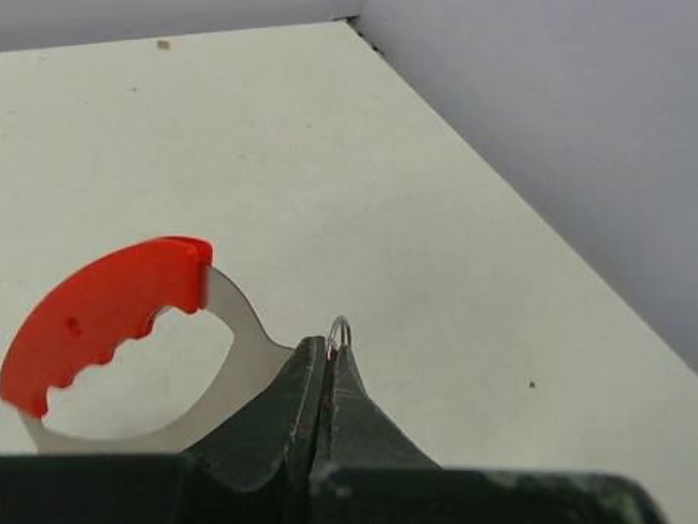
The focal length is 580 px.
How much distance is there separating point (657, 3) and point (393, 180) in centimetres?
29.4

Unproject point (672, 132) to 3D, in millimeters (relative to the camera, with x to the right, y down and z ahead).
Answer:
(317, -127, 572)

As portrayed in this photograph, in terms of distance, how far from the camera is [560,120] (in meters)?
0.64

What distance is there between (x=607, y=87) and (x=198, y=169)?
0.42 meters

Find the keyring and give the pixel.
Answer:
(105, 323)

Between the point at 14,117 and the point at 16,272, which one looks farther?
the point at 14,117

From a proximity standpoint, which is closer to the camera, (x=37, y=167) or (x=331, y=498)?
(x=331, y=498)

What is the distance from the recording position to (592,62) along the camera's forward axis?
603mm

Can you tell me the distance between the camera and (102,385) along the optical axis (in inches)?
13.29

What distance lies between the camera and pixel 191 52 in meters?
0.57

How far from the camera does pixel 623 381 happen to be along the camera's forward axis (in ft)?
1.70

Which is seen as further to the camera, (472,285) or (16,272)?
(472,285)

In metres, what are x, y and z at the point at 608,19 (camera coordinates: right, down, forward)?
(0.256, -0.238, 0.580)

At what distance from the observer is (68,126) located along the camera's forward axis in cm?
45.3

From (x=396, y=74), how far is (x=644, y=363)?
420 millimetres

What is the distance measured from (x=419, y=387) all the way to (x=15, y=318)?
27.2cm

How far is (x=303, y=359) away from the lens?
126 millimetres

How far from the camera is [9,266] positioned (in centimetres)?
36.1
